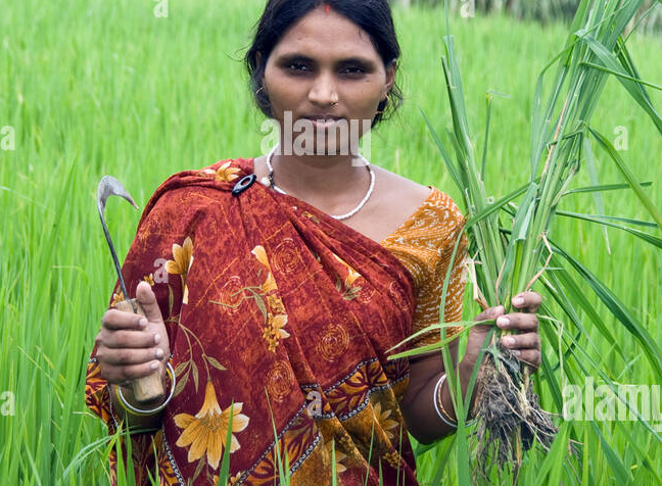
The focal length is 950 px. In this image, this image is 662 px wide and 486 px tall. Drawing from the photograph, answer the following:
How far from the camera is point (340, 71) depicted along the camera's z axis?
4.21 ft

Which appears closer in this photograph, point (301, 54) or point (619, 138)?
point (301, 54)

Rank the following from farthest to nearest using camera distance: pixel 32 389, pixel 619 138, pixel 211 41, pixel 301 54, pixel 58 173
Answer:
pixel 211 41, pixel 619 138, pixel 58 173, pixel 32 389, pixel 301 54

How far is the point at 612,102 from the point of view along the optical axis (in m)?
4.90

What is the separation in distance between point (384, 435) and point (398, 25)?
495 centimetres

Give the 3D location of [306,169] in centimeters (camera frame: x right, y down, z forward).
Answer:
(-3, -11, 137)

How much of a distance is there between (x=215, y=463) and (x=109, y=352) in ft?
0.73

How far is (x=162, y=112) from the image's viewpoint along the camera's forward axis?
3.69 m

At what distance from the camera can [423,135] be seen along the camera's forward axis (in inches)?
157

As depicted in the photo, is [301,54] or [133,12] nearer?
[301,54]

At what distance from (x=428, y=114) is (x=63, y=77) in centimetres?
161

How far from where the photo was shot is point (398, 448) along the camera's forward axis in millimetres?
1383

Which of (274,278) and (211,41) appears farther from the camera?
(211,41)

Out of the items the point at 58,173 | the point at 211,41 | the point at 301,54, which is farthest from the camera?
the point at 211,41

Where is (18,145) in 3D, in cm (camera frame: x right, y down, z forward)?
(-109, -34, 329)

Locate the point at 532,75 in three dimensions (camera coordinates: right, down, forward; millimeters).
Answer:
(1066, -889, 4990)

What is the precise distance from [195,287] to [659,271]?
1.70 m

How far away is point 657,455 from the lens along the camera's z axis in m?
1.61

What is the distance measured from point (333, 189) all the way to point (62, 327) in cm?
82

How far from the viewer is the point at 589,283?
137cm

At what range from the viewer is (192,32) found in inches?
221

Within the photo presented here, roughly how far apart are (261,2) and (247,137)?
159 inches

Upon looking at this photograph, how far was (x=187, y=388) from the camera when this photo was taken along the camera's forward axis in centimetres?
130
